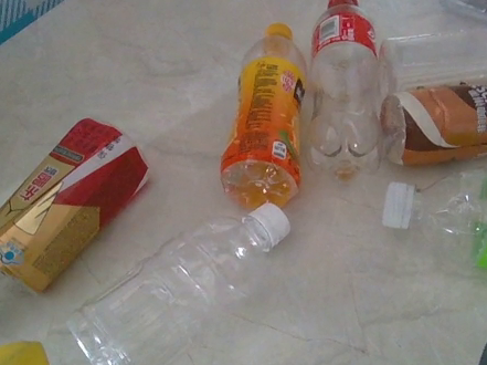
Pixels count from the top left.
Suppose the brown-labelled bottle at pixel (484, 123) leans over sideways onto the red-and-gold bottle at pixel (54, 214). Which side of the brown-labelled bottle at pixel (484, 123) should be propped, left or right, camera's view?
Left
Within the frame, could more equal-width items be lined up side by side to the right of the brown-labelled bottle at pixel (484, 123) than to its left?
No
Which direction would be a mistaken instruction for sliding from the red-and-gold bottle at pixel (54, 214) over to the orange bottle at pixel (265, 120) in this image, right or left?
Left
